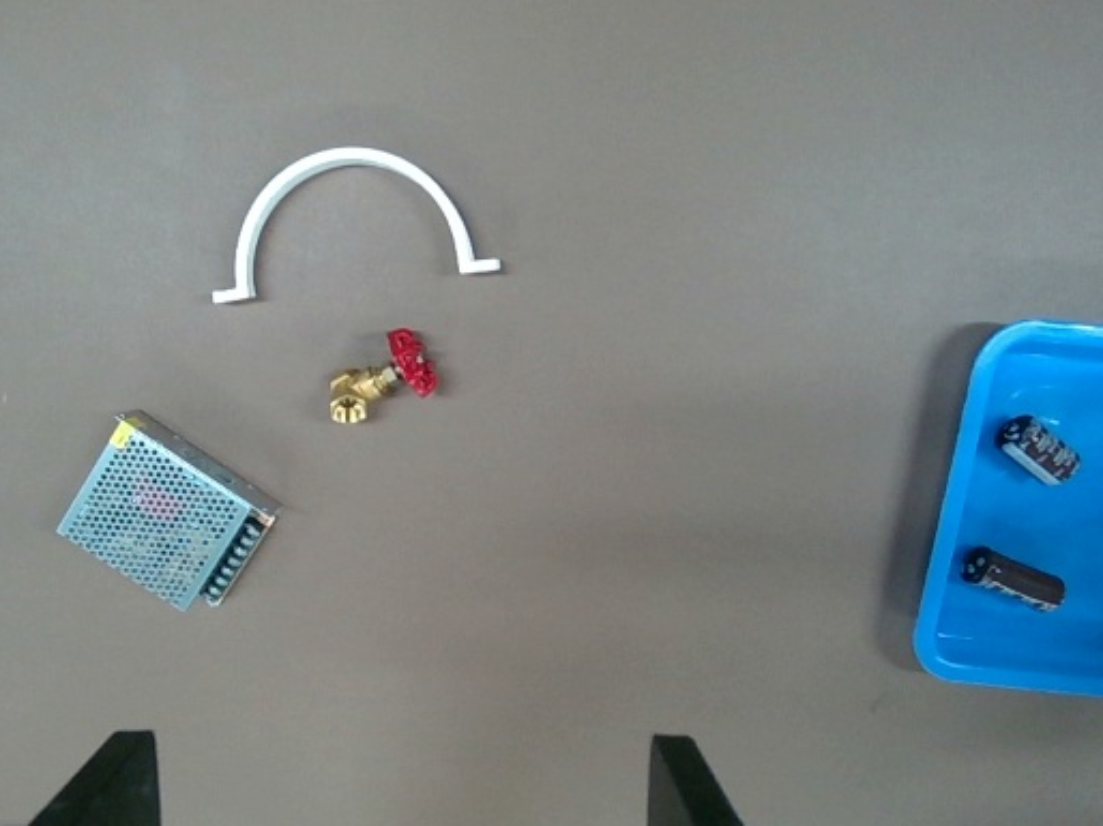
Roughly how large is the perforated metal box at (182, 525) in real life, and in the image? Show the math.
Real size ≈ 12.7 cm
Edges: (94, 468), (245, 565)
Size in pixels = √((245 - 94)² + (565 - 468)²) = 179 px
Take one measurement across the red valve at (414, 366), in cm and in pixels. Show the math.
Real size ≈ 5.0 cm
Edges: (397, 328), (427, 395)
Size in pixels = √((427 - 397)² + (395 - 328)²) = 73 px
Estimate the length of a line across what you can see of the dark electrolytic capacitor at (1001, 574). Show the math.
Real size ≈ 7.0 cm
Edges: (967, 560), (1062, 599)
Size in pixels = √((1062 - 967)² + (599 - 560)²) = 103 px
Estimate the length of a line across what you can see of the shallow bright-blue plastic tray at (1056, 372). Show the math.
Real size ≈ 26.7 cm
Edges: (1024, 322), (1024, 687)
Size in pixels = 687 - 322 = 365 px
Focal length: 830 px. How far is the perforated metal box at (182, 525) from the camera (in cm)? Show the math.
Distance = focal length × real size / size in pixels = 830 × 12.7 / 179 = 58.9 cm
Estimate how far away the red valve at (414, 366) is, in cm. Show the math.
Distance = focal length × real size / size in pixels = 830 × 5.0 / 73 = 56.8 cm
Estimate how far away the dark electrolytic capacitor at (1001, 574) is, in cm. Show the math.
Distance = focal length × real size / size in pixels = 830 × 7.0 / 103 = 56.4 cm
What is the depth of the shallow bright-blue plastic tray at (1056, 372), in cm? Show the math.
Distance = focal length × real size / size in pixels = 830 × 26.7 / 365 = 60.7 cm
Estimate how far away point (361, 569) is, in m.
0.636
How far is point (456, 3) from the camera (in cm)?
55.3
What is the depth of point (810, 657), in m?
0.641
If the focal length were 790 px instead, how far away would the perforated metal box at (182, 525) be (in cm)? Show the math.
Distance = focal length × real size / size in pixels = 790 × 12.7 / 179 = 56.1 cm
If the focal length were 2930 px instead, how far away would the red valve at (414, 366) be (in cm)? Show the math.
Distance = focal length × real size / size in pixels = 2930 × 5.0 / 73 = 200.7 cm
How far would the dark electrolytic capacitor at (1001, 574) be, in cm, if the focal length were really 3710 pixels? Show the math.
Distance = focal length × real size / size in pixels = 3710 × 7.0 / 103 = 252.1 cm
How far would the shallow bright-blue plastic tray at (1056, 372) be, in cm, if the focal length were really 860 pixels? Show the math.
Distance = focal length × real size / size in pixels = 860 × 26.7 / 365 = 62.9 cm
